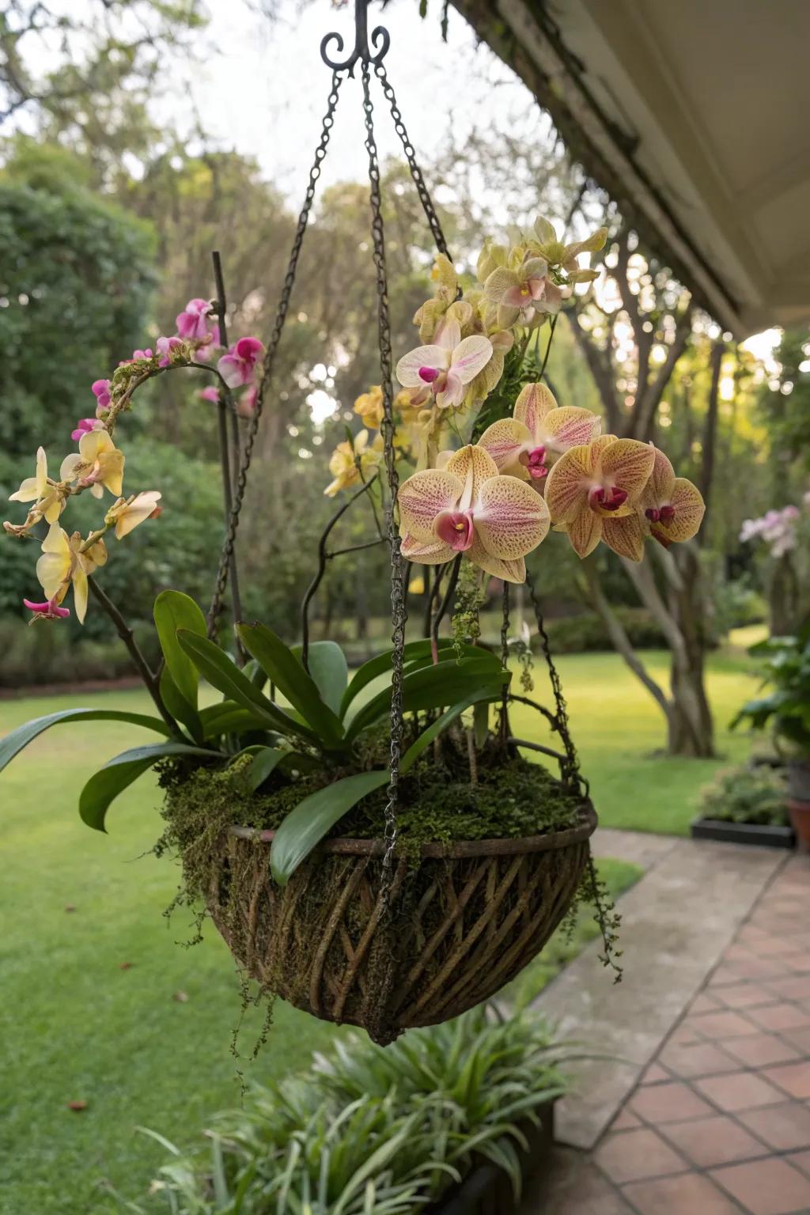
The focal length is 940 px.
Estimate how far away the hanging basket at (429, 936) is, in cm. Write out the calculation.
Endpoints: (205, 897), (583, 877)
Real span ≈ 28.1 cm
Span in the image = sqrt((583 - 205)^2 + (897 - 877)^2) = 379 px
Depth = focal length * real span / span in the image = 940 * 28.1 / 379 = 69.7 cm
